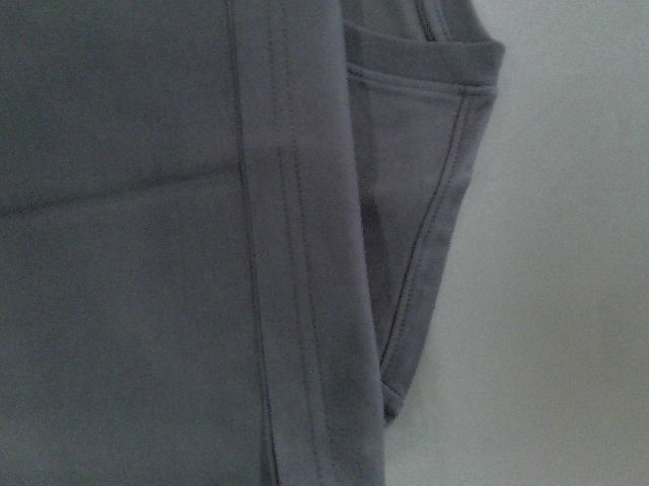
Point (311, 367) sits 7.1 inches from the camera.
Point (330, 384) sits 7.1 inches from the camera.
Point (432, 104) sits 7.7 inches from the camera.
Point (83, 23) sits 7.2 inches from the camera.
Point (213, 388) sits 7.2 inches from the camera.
